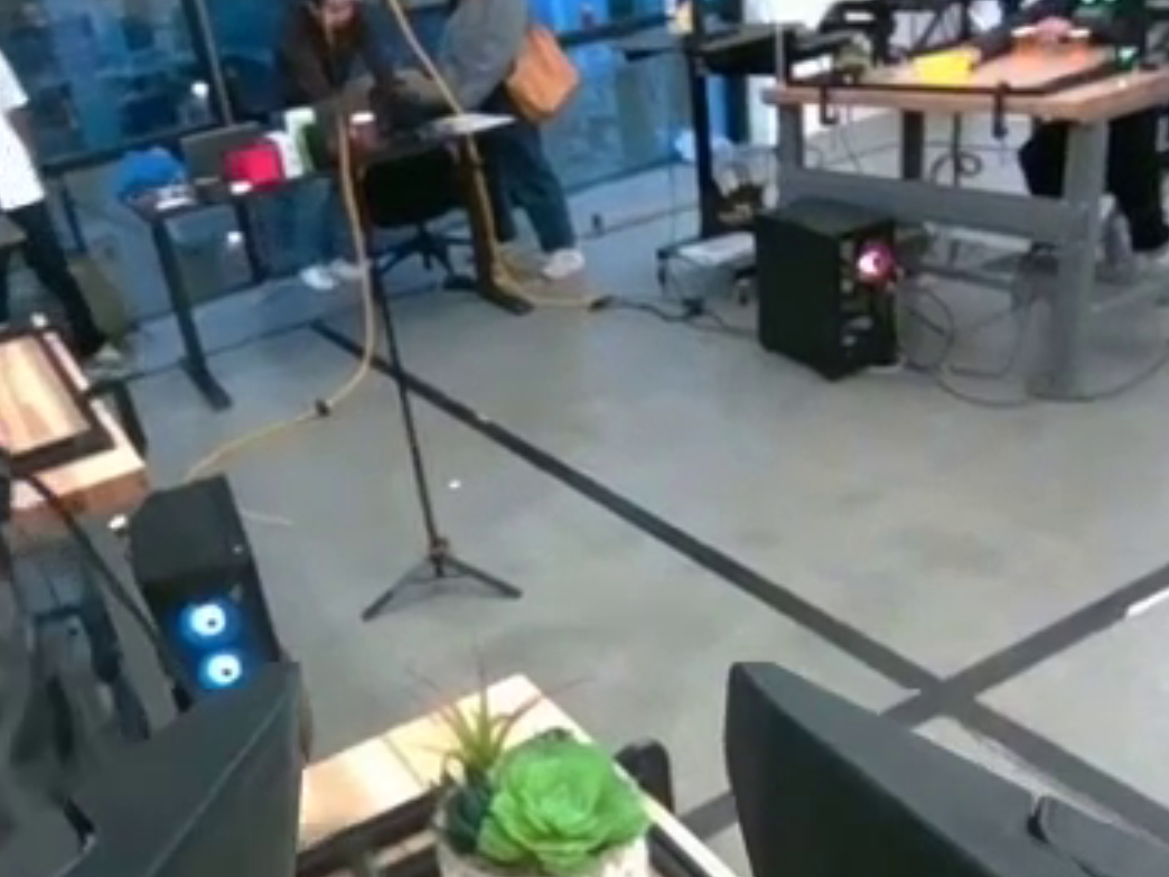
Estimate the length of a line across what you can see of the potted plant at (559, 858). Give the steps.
True span ≈ 12.8 cm
Endpoints: (440, 867), (648, 852)
Span in the image = sqrt((648 - 440)^2 + (867 - 852)^2) = 209 px
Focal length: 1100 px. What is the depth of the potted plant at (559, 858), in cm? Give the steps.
Distance = focal length * true span / span in the image = 1100 * 12.8 / 209 = 67.4 cm
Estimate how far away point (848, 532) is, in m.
2.828
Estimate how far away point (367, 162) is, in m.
4.626
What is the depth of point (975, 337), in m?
3.697
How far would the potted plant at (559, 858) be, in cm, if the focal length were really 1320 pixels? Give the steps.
Distance = focal length * true span / span in the image = 1320 * 12.8 / 209 = 80.8 cm
